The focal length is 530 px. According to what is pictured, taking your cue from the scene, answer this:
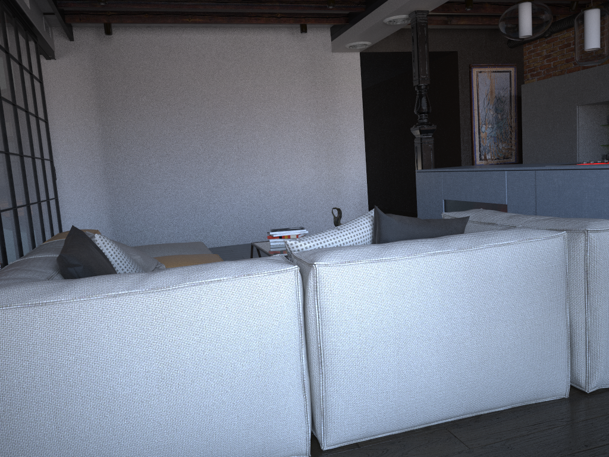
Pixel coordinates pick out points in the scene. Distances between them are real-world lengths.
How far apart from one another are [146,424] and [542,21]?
3585 millimetres

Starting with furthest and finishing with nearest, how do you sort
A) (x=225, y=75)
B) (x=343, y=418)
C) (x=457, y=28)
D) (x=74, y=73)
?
1. (x=457, y=28)
2. (x=225, y=75)
3. (x=74, y=73)
4. (x=343, y=418)

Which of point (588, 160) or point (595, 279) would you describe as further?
point (588, 160)

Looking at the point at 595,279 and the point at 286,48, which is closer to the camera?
the point at 595,279

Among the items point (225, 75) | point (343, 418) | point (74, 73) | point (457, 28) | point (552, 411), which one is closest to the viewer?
point (343, 418)

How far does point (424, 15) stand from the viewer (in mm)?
5235

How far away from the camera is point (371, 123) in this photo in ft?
34.7

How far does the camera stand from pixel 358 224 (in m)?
2.14

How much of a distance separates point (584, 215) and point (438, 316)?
1.91 m

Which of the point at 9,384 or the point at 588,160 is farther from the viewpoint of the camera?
the point at 588,160

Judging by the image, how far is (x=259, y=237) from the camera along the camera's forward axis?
696cm

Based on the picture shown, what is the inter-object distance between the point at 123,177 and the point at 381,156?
5.43 meters

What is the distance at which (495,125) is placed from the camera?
7.75 meters

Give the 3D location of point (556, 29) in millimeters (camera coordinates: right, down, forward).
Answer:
(3264, -2616, 6819)

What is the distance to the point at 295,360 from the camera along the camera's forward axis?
5.63 ft

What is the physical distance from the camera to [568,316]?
202 centimetres

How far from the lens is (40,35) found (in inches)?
206

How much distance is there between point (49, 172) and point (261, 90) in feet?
9.29

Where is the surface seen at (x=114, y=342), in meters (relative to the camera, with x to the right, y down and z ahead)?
(-0.55, 0.32, 1.53)

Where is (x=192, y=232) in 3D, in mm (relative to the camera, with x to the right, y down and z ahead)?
(-1425, 13, 6705)

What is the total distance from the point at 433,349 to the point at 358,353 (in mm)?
271

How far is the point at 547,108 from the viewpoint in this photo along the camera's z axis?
6.52 meters

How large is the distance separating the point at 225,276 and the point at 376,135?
9.14 meters
